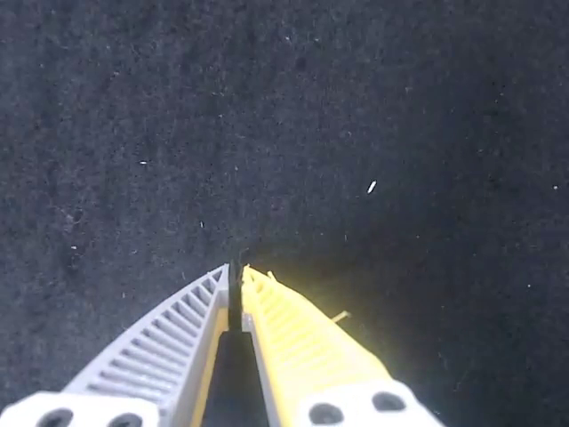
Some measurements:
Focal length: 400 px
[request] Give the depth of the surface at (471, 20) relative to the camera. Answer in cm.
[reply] 13.8 centimeters.
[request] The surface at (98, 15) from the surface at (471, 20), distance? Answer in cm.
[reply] 12.6 centimeters.
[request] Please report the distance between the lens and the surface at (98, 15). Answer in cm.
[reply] 13.5 centimeters.
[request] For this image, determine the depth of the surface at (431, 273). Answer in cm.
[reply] 13.5 centimeters.
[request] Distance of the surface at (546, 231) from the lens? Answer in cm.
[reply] 13.5 centimeters.
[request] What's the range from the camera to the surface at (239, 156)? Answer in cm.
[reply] 13.7 centimeters.
